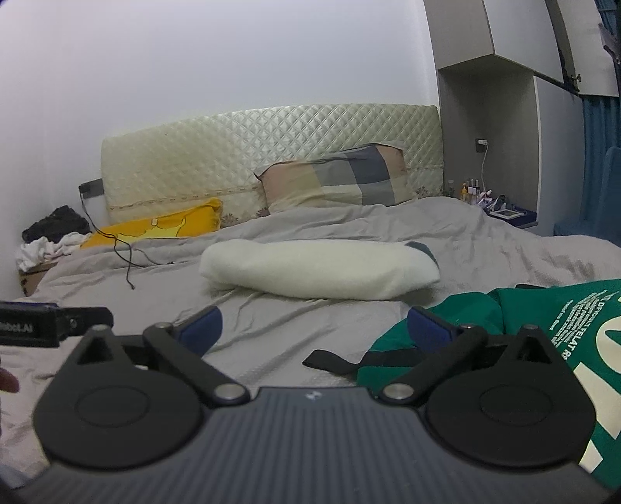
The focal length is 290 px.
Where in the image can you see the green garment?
(547, 326)

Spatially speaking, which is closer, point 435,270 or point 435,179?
point 435,270

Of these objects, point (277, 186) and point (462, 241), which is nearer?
point (462, 241)

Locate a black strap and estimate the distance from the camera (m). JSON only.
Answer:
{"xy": [329, 361], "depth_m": 0.386}

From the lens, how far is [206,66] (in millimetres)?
1169

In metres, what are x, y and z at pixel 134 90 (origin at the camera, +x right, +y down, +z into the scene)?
(-0.947, -0.782, 1.113)

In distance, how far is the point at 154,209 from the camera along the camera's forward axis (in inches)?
48.80

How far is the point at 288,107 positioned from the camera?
4.187ft

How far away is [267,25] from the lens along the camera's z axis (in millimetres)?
1164

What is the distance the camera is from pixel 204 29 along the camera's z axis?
109.6 cm

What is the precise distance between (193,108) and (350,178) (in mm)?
856

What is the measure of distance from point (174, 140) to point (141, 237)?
508mm

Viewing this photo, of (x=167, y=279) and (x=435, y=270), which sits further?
(x=167, y=279)

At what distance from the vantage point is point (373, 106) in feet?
4.40

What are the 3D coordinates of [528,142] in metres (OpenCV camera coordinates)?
(1.169, -0.549, 1.209)

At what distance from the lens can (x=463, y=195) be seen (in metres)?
1.52

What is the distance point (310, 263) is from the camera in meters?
0.57

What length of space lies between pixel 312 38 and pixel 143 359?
160.4 centimetres

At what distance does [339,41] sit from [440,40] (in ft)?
1.97
